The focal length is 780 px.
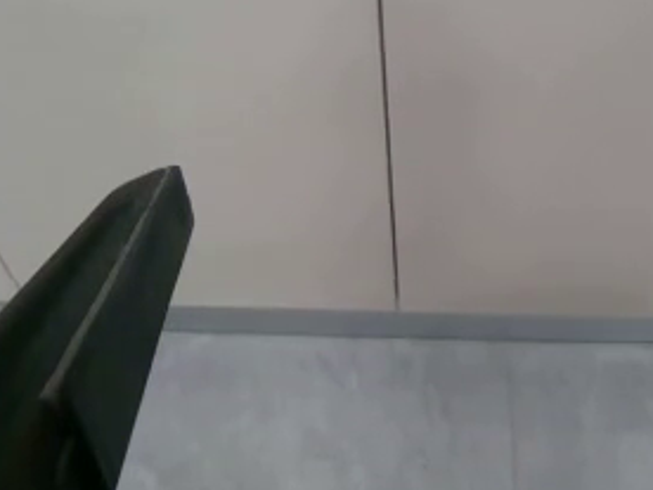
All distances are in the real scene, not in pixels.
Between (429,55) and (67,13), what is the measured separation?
273 mm

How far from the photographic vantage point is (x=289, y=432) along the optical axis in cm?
87.2

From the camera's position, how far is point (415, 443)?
841 millimetres

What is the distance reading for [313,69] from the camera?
604mm

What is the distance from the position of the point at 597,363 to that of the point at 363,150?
0.425m

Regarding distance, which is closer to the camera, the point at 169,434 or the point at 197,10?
the point at 197,10

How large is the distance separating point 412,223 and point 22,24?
1.174ft

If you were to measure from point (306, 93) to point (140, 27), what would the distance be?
13.3 cm

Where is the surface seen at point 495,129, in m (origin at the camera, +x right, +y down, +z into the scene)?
(0.139, -0.096, 0.623)

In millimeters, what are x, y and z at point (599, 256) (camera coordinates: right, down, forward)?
(260, 11, 715)

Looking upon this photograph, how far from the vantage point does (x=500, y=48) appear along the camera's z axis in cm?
56.7

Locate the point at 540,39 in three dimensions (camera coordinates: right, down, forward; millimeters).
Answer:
(158, -153, 557)

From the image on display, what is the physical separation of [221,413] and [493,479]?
313 millimetres

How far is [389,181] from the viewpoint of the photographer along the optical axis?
0.681 m

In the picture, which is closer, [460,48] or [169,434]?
[460,48]

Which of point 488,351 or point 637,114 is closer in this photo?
point 637,114

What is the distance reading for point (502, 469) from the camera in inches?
31.79

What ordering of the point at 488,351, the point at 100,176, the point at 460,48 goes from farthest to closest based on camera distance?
the point at 488,351
the point at 100,176
the point at 460,48

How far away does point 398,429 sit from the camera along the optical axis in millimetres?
858

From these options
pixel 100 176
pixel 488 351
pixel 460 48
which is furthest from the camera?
pixel 488 351

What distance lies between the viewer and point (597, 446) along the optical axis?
31.85 inches

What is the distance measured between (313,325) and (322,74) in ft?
1.360

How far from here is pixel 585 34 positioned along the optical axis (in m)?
0.548
